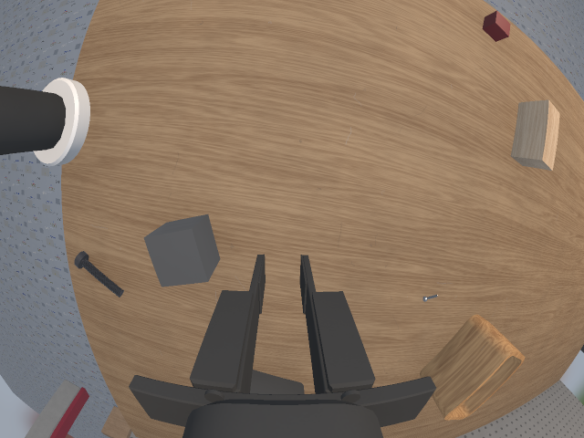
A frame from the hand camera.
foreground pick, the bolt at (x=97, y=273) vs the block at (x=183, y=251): block
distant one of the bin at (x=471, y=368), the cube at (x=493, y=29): bin
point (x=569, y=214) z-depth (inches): 8.7
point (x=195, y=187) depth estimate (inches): 7.5
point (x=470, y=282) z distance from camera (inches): 9.1
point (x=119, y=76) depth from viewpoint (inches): 6.2
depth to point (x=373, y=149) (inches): 7.4
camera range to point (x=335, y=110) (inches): 7.1
